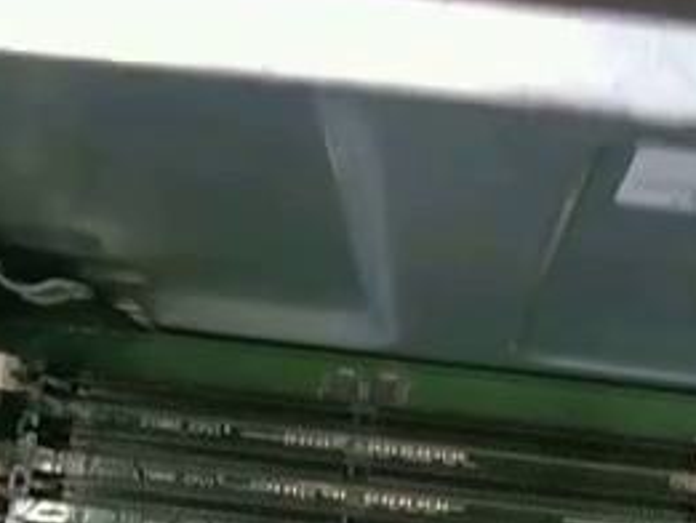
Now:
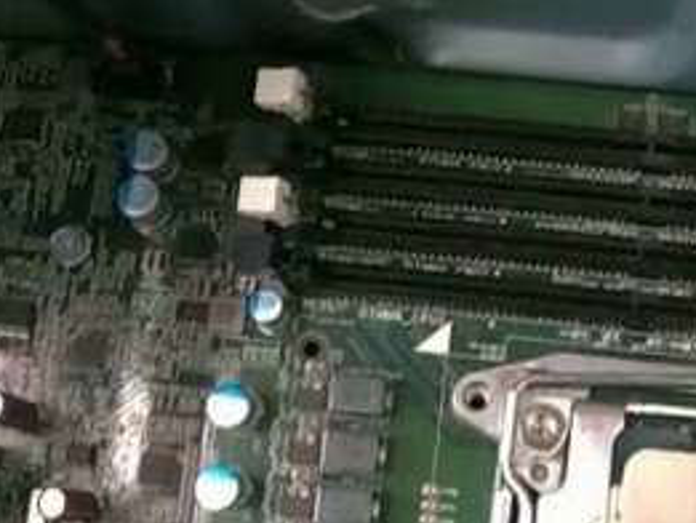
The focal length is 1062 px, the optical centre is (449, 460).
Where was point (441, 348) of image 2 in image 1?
out of view
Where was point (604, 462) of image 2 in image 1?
out of view
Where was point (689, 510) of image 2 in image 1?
out of view
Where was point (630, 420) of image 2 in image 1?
out of view
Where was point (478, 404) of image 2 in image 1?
out of view
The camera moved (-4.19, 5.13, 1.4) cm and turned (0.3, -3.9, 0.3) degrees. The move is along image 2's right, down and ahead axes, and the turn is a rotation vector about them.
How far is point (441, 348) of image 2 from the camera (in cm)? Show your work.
Same point in image 1: out of view, so can't triangulate
Depth ≈ 20.1 cm
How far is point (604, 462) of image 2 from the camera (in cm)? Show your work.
Same point in image 1: out of view, so can't triangulate
Depth ≈ 19.1 cm
